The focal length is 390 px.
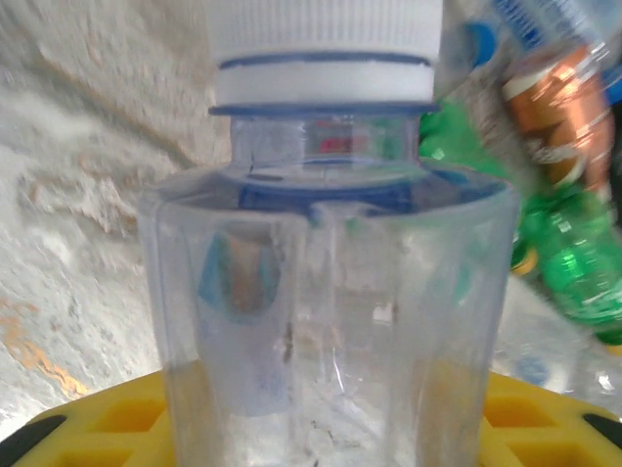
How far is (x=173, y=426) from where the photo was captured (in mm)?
61

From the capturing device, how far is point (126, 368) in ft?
0.67

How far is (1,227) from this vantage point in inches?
7.22

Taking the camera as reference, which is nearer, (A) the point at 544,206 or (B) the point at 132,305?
(B) the point at 132,305

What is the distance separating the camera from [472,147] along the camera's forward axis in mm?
222

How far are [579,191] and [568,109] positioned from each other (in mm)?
64

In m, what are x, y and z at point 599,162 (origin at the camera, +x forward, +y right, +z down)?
(0.290, 0.222, -0.055)

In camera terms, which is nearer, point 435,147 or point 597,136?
point 435,147

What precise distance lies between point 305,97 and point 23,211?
18.5 centimetres

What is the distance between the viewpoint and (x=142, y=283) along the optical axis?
0.21 metres

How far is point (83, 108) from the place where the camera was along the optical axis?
0.20 meters

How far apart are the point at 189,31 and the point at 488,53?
194 millimetres

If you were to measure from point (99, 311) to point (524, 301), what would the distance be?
0.32m

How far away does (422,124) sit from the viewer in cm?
21.0

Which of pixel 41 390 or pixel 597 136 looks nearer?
pixel 41 390

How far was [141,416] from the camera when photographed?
0.231 feet

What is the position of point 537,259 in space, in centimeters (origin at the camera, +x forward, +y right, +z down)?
(31.1, 18.6, 2.2)
